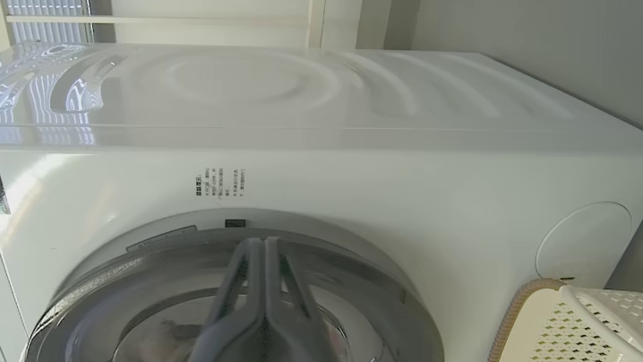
Input: Please report the distance between the lens and pixel [307, 29]. [cm]
Output: 100.2
Input: What's the depth to pixel [589, 210], in cm?
Output: 45.7
Input: Pixel [272, 73] vs pixel [379, 134]: is the first one farther from the camera? (Y/N)
Output: Y
Input: distance from camera to pixel [433, 32], in cm?
Output: 91.4
